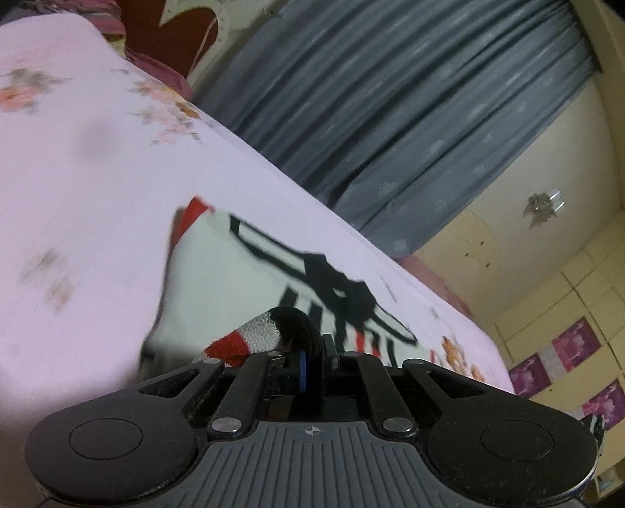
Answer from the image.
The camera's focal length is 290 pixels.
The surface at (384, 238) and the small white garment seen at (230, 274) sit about 1.53 meters from each other.
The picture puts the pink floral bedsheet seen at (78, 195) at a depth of 0.18 meters.
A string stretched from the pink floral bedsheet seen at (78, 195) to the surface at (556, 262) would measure 3.41 meters.
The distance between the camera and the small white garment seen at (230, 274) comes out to 0.27 meters.
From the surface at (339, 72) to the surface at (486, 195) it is 1.27 meters.
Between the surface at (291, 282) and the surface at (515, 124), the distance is 1.84 meters.
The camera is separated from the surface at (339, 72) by 1.22 meters.
